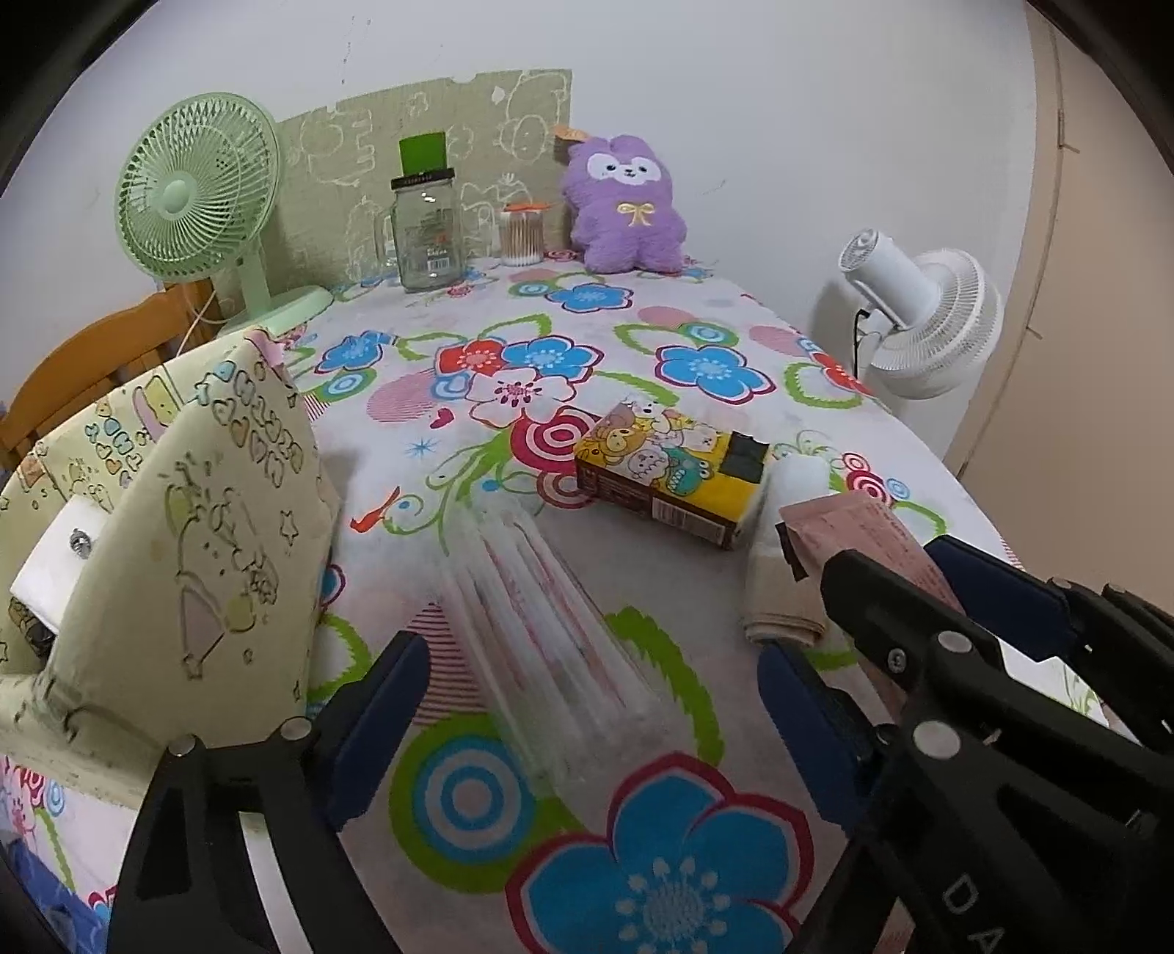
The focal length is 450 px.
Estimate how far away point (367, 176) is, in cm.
42.6
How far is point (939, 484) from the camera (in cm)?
21.1
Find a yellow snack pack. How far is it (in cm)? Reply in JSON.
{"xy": [658, 461], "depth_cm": 17.8}
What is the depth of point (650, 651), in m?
0.148
